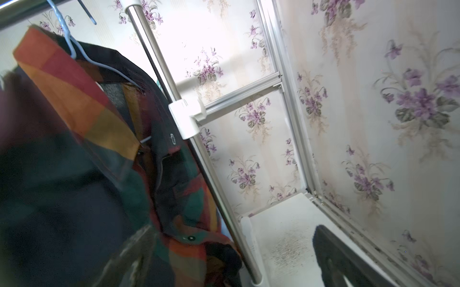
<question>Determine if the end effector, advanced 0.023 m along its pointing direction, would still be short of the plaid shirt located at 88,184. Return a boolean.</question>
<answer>True</answer>
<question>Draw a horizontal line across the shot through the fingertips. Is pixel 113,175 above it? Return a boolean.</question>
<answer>True</answer>
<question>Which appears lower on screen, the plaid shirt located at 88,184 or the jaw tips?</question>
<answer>The jaw tips</answer>
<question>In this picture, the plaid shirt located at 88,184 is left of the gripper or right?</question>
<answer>left</answer>
